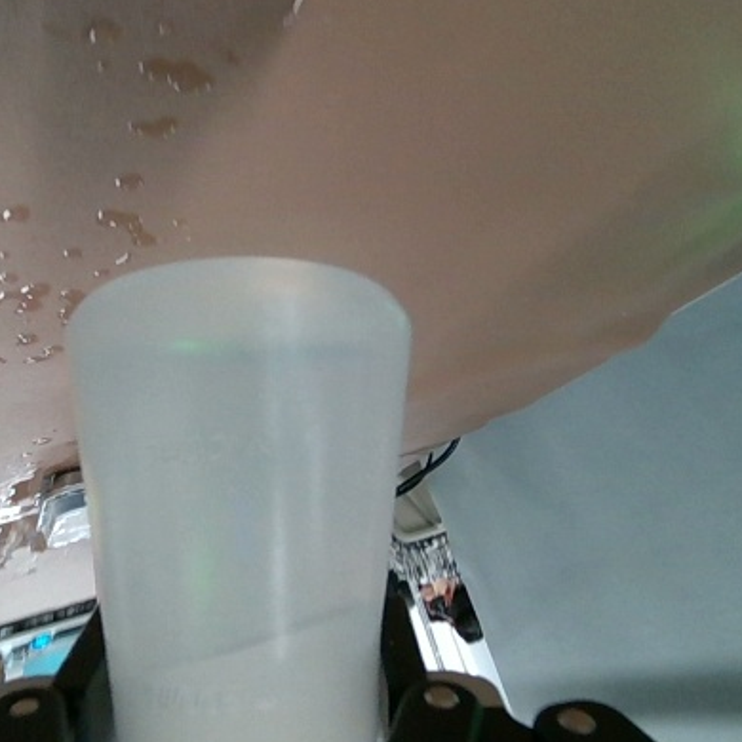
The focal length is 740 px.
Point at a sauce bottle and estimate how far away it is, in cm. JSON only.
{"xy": [242, 491], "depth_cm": 12.5}
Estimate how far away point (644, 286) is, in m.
0.66
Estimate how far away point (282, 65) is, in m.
0.25
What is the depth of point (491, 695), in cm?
12.0
